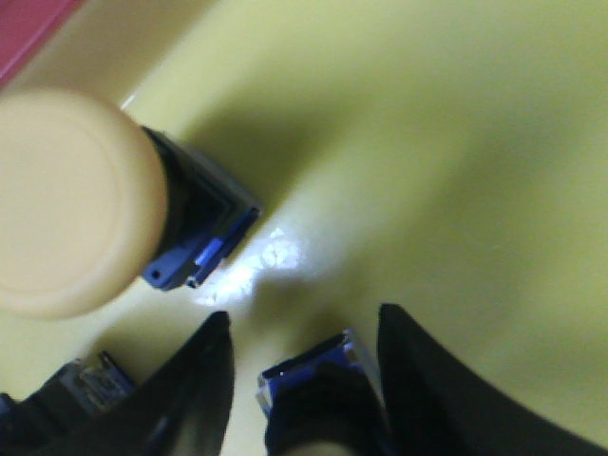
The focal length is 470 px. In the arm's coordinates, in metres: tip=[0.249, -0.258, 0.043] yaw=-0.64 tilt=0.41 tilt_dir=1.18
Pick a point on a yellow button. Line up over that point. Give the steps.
Yellow button: at (310, 404)
Where the gripper would land: (322, 322)
Error right in the picture ≈ -0.001 m
Error up in the picture ≈ -0.012 m
Picture right, in the arm's axes = (cos(yaw), sin(yaw)) = (cos(-0.64), sin(-0.64)) = (0.802, -0.597)
Picture up, in the arm's axes = (-sin(yaw), cos(yaw)) = (0.597, 0.802)
Move = error right × picture right + error up × picture up = -0.001 × (0.802, -0.597) + (-0.012) × (0.597, 0.802) = (-0.008, -0.009) m
New position = tip + move = (0.249, -0.258) + (-0.008, -0.009) = (0.241, -0.267) m
Distance to move = √((-0.008)² + (-0.009)²) = 0.012 m
Lined up before the move (within 0.02 m)? 0.012 < 0.02, so yes
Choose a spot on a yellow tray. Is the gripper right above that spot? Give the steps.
Yellow tray: at (455, 142)
Where the gripper would land: (322, 322)
Error right in the picture ≈ 0.042 m
Error up in the picture ≈ 0.055 m
Picture right, in the arm's axes = (cos(yaw), sin(yaw)) = (cos(-0.64), sin(-0.64)) = (0.802, -0.597)
Picture up, in the arm's axes = (-sin(yaw), cos(yaw)) = (0.597, 0.802)
Move = error right × picture right + error up × picture up = 0.042 × (0.802, -0.597) + 0.055 × (0.597, 0.802) = (0.067, 0.019) m
New position = tip + move = (0.249, -0.258) + (0.067, 0.019) = (0.316, -0.239) m
Distance to move = √(0.067² + 0.019²) = 0.070 m
Lined up (within 0.02 m)? 0.070 ≥ 0.02, so no
